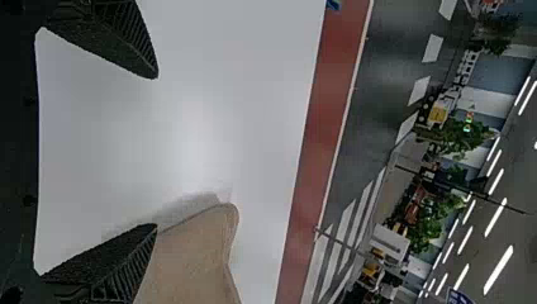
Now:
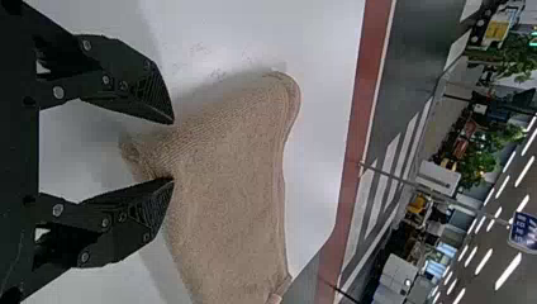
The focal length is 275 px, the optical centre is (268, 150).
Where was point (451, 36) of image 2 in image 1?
[402, 114]
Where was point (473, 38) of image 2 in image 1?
[420, 118]
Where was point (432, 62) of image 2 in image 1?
[386, 134]
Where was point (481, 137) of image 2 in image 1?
[430, 203]
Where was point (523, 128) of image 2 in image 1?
[464, 198]
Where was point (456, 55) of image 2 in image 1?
[406, 131]
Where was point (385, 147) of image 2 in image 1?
[341, 213]
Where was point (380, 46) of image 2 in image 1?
[338, 126]
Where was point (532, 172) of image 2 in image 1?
[471, 242]
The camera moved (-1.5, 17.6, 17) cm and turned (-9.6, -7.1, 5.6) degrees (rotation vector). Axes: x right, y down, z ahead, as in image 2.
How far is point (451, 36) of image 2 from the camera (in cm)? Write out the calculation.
Match in image 1: (402, 114)
Lens distortion: small
Without the rotation = (402, 114) rotated by (9.6, 7.1, -5.6) degrees = (447, 45)
Shift in y = 45 - 36 = 9 px, too small to triangulate
Depth: about 521.1 cm
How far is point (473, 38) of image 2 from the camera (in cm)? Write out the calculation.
Match in image 1: (420, 118)
Lens distortion: small
Without the rotation = (420, 118) rotated by (9.6, 7.1, -5.6) degrees = (469, 46)
Shift in y = 46 - 38 = 8 px, too small to triangulate
Depth: about 699.8 cm
